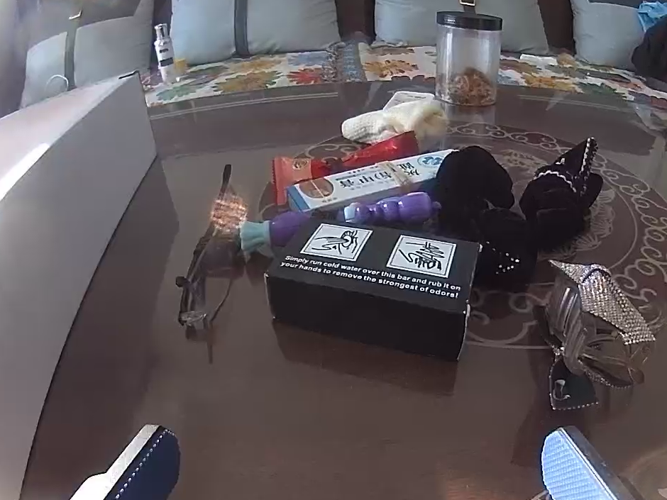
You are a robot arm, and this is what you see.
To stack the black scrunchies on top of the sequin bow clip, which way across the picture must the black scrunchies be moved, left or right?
right
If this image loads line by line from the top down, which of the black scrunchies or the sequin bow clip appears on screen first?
the black scrunchies
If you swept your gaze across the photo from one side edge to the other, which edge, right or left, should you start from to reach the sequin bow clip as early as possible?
right
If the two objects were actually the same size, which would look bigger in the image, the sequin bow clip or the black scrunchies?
the sequin bow clip
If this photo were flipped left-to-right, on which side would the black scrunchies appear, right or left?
left
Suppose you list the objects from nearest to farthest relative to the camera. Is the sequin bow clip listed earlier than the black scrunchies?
yes
